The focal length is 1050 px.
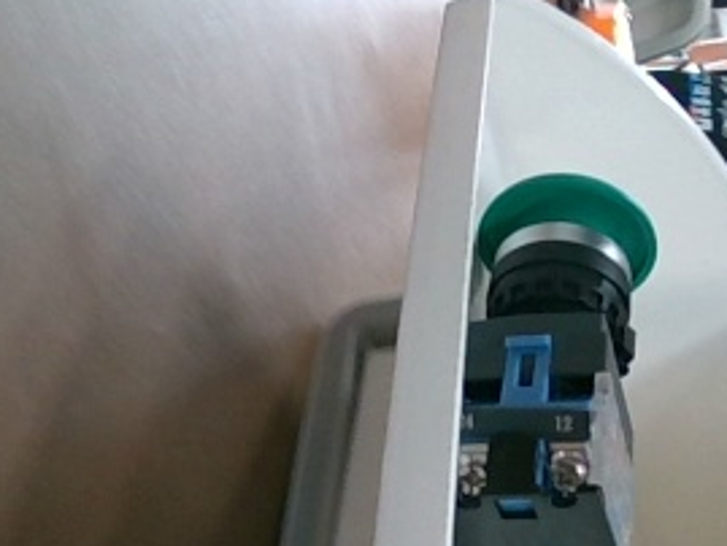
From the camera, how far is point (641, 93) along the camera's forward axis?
278 millimetres

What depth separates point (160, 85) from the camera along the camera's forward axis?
272 mm

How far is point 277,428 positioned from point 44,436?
10.7 cm

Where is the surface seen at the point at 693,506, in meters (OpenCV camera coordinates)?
(0.099, 0.070, 0.304)

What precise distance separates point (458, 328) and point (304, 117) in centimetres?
19.4

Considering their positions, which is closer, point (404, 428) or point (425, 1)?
point (404, 428)

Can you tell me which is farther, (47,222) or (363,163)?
(363,163)

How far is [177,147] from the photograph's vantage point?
10.86 inches

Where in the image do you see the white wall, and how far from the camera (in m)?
(420, 474), 0.159 m

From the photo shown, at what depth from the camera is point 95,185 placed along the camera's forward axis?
24.0 cm

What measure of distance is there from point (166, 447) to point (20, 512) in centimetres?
5.4

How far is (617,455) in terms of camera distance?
7.39 inches

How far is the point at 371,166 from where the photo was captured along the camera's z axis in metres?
0.416

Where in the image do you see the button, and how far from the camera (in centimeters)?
[558, 250], 21.0 centimeters

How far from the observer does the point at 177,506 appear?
0.842 ft

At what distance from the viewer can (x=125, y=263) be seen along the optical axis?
0.248 meters

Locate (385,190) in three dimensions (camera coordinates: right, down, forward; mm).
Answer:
(10, -33, 427)

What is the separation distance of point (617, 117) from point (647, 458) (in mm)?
104

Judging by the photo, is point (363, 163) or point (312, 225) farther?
point (363, 163)
